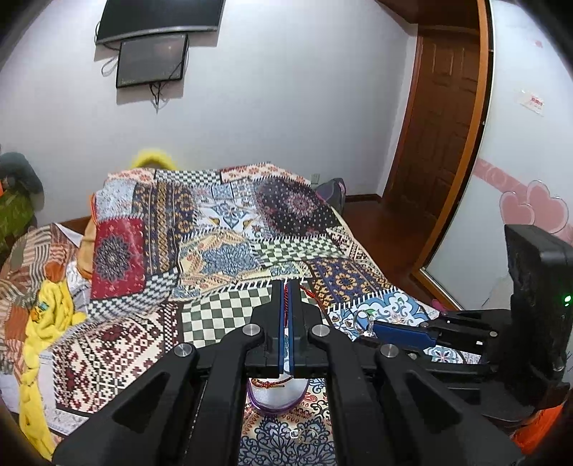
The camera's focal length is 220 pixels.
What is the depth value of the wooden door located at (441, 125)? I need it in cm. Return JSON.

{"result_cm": 133.1}

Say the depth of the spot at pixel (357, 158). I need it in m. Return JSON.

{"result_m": 1.825}

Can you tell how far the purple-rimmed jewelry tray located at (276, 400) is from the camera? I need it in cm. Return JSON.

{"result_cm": 17.4}

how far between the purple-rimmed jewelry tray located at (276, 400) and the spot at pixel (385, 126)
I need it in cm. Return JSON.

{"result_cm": 213.8}

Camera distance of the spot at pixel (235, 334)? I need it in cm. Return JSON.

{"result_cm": 7.6}

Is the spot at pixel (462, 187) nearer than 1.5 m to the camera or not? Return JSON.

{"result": true}

